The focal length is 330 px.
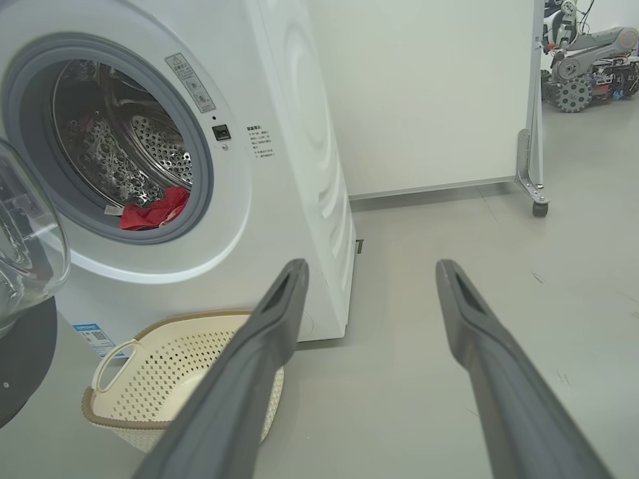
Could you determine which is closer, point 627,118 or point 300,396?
point 300,396

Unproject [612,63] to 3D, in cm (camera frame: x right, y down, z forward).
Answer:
(169.3, -103.6, 174.5)

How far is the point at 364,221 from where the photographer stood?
47.87 inches

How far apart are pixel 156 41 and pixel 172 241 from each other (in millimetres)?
314

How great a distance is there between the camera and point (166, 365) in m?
0.689

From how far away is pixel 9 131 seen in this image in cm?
56.6

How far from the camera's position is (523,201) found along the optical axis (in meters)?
1.080

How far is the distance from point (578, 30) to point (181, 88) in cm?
249.7

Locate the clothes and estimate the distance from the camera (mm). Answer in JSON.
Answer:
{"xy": [154, 213], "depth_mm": 688}

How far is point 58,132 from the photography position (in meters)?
0.640

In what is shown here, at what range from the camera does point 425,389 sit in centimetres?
57.4

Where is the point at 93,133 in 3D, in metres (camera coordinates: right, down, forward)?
(-0.448, -0.211, 0.719)

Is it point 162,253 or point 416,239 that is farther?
point 416,239

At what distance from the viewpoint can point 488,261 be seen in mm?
850

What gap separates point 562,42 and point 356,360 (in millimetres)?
2373

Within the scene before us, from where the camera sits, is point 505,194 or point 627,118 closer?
point 505,194

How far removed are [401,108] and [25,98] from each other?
0.860 meters

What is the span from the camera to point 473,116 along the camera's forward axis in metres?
1.005

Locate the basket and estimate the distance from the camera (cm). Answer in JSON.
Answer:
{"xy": [134, 392], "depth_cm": 61.3}
